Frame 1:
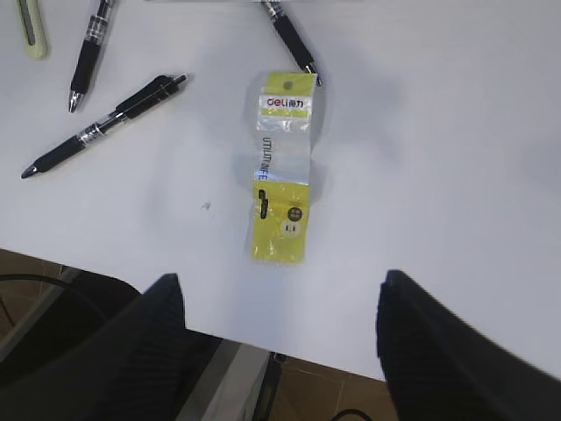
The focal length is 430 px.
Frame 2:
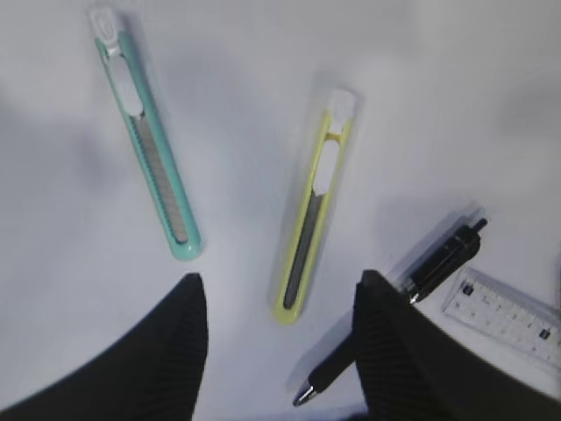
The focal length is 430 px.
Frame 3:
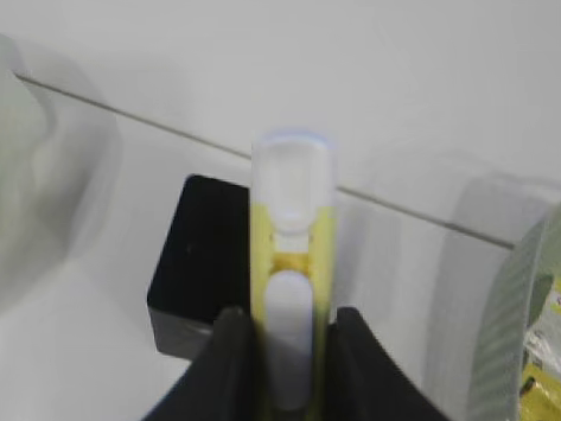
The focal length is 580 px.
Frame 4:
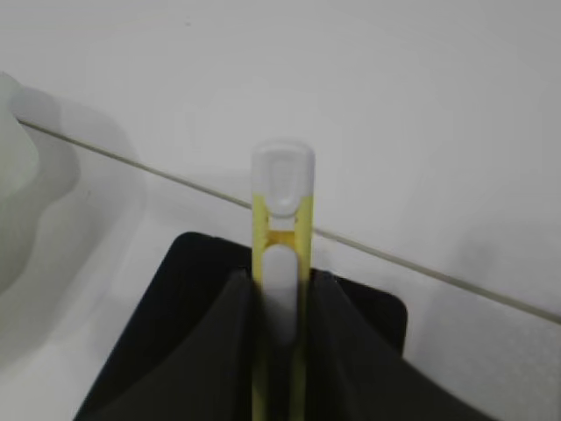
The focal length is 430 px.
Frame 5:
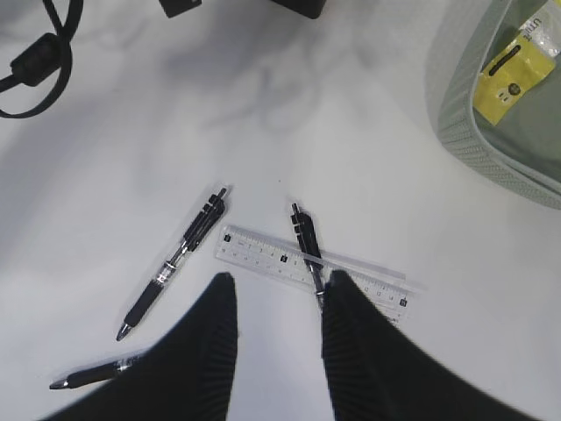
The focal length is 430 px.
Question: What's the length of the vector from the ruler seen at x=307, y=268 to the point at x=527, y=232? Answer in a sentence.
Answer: In the real scene, the ruler seen at x=307, y=268 and the point at x=527, y=232 are separated by 18.6 centimetres, point to point.

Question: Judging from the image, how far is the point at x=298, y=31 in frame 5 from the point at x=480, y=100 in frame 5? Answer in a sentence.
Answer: The estimated distance from the point at x=480, y=100 in frame 5 to the point at x=298, y=31 in frame 5 is 16.2 centimetres.

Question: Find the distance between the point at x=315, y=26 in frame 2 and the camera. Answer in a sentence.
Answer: Seen from the camera, the point at x=315, y=26 in frame 2 lies at a depth of 21.9 centimetres.

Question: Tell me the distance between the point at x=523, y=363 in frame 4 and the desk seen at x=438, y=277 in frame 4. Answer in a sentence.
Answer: Between the point at x=523, y=363 in frame 4 and the desk seen at x=438, y=277 in frame 4, the distance is 5.6 centimetres.

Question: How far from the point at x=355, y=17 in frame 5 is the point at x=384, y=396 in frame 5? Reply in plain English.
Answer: Straight-line distance, the point at x=384, y=396 in frame 5 to the point at x=355, y=17 in frame 5: 35.5 centimetres.

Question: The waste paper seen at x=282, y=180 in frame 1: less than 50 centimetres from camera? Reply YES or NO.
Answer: YES

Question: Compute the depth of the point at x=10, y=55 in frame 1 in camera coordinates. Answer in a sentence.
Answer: The point at x=10, y=55 in frame 1 appears at a camera distance of 33.4 centimetres.

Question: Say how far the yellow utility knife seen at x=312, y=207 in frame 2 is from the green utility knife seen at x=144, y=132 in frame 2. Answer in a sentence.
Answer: The vector from the yellow utility knife seen at x=312, y=207 in frame 2 to the green utility knife seen at x=144, y=132 in frame 2 has a length of 9.3 centimetres.

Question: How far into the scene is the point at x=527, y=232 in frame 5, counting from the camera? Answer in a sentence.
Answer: Relative to the camera, the point at x=527, y=232 in frame 5 sits at a depth of 36.1 centimetres.

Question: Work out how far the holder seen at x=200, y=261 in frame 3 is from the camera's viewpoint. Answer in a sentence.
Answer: The image puts the holder seen at x=200, y=261 in frame 3 at a depth of 28.6 centimetres.

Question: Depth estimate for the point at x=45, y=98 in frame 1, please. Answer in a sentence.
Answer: From where the picture was taken, the point at x=45, y=98 in frame 1 is about 33.4 centimetres away.

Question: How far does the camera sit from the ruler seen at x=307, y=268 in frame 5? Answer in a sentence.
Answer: The ruler seen at x=307, y=268 in frame 5 sits 35.6 centimetres from the camera.

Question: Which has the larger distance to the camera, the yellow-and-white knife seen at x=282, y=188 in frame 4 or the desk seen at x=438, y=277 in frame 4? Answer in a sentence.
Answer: Comparing the yellow-and-white knife seen at x=282, y=188 in frame 4 with the desk seen at x=438, y=277 in frame 4, the object at greater depth is the desk.

